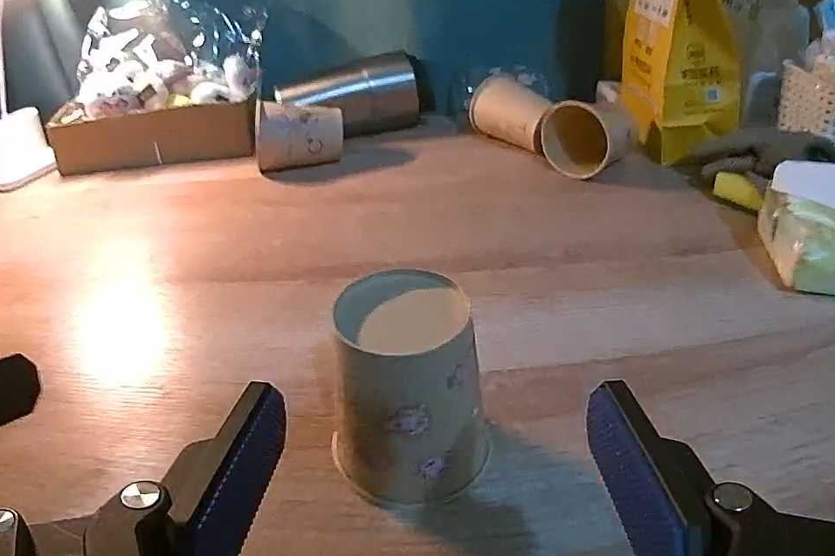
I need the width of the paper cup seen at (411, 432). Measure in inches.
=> Approx. 2 in.
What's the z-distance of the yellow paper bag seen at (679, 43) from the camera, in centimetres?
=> Approx. 46 cm.
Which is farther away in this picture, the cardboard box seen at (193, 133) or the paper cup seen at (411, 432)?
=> The cardboard box.
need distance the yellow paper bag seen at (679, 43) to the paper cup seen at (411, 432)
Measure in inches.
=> Approx. 18 in.
